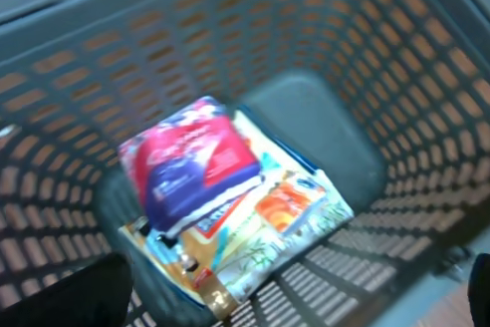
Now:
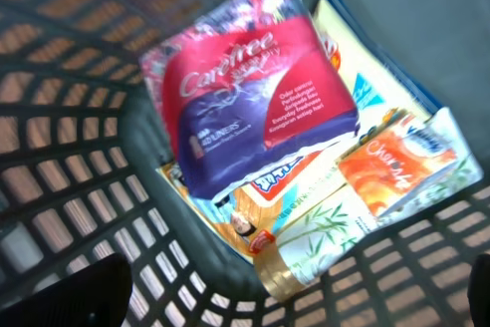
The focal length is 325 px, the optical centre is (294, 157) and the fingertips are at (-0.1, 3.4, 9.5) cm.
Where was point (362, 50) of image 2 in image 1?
[264, 137]
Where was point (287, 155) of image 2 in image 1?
[219, 194]
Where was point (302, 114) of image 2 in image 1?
[227, 166]
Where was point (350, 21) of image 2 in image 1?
[256, 122]
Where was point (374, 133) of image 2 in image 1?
[277, 185]
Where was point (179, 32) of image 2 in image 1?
[148, 128]
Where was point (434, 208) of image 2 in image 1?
[326, 237]
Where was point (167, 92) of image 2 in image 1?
[138, 162]
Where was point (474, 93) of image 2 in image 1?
[337, 160]
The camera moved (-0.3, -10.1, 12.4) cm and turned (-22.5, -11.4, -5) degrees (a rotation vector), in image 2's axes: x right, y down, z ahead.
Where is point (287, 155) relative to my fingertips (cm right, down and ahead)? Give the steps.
Match in image 1: (219, 194)
Lens distortion: small
Without the rotation = (219, 194) rotated by (22.5, 11.4, 5) degrees = (287, 60)
Shift in y = 60 - 155 = -95 px
Pixels from centre = 60 - 157 = -97 px
Depth = (focal length * move down - pixels from centre * move ahead) / shift = (325 * (-10.1) - (-97) * 12.4) / (-95) = (-3282.5 - (-1202.8)) / (-95) = -2079.7 / (-95) = 21.9 cm
Right of the camera = (x - centre x) * depth / focal length = (287 - 294) * 21.9 / 325 = -0.5 cm
Down from the camera = (y - centre y) * depth / focal length = (155 - 157) * 21.9 / 325 = -0.1 cm
Offset = (right, down, depth) - fingertips = (-0.5, -0.1, 21.9) - (-0.1, 3.4, 9.5) = (-0.4, -3.5, 12.4) cm
Between the fingers? no
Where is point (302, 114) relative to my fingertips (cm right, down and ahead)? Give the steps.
Match in image 1: (227, 166)
Lens distortion: small
Without the rotation = (227, 166) rotated by (22.5, 11.4, 5) degrees = (296, 30)
Shift in y = 30 - 114 = -84 px
Pixels from centre = 30 - 157 = -127 px
Depth = (focal length * move down - pixels from centre * move ahead) / shift = (325 * (-10.1) - (-127) * 12.4) / (-84) = (-3282.5 - (-1574.8)) / (-84) = -1707.7 / (-84) = 20.3 cm
Right of the camera = (x - centre x) * depth / focal length = (302 - 294) * 20.3 / 325 = 0.5 cm
Down from the camera = (y - centre y) * depth / focal length = (114 - 157) * 20.3 / 325 = -2.7 cm
Offset = (right, down, depth) - fingertips = (0.5, -2.7, 20.3) - (-0.1, 3.4, 9.5) = (0.6, -6.1, 10.8) cm
Between the fingers? no
